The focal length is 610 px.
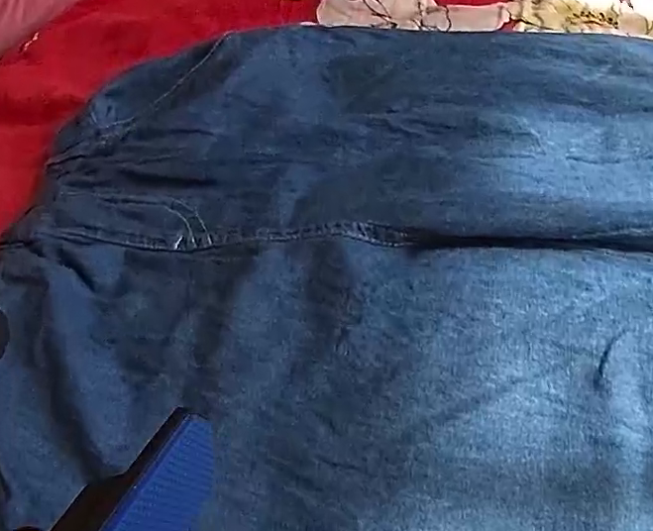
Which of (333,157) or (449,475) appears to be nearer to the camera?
(449,475)

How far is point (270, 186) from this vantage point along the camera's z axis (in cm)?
28.7

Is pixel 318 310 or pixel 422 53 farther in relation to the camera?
pixel 422 53

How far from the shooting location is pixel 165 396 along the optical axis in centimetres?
22.2

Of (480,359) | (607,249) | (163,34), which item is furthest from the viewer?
(163,34)

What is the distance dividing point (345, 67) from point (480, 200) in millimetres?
143

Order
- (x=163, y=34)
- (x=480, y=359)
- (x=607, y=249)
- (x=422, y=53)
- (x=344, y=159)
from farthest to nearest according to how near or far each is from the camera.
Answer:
(x=163, y=34), (x=422, y=53), (x=344, y=159), (x=607, y=249), (x=480, y=359)

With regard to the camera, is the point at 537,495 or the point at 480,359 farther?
the point at 480,359

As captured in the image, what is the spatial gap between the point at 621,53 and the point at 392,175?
0.17 metres

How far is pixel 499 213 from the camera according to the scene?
23.4cm

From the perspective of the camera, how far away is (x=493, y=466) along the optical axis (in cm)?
18.3

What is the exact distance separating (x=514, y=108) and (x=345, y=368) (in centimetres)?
17.4

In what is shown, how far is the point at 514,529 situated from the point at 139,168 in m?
0.24

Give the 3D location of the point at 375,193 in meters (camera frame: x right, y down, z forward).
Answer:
(0.021, -0.031, 0.261)

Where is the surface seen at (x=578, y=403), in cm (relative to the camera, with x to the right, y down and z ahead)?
(8.3, 4.8, 18.9)

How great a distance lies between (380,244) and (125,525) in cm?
17.9

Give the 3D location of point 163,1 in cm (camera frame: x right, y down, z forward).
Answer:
(-14.6, -21.7, 46.8)

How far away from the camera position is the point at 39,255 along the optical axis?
0.27 metres

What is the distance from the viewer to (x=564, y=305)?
212 millimetres

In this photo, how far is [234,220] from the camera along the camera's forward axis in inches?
10.93

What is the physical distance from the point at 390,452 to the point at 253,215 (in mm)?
129

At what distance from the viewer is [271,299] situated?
23.8 centimetres

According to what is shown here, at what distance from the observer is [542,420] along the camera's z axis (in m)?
0.19
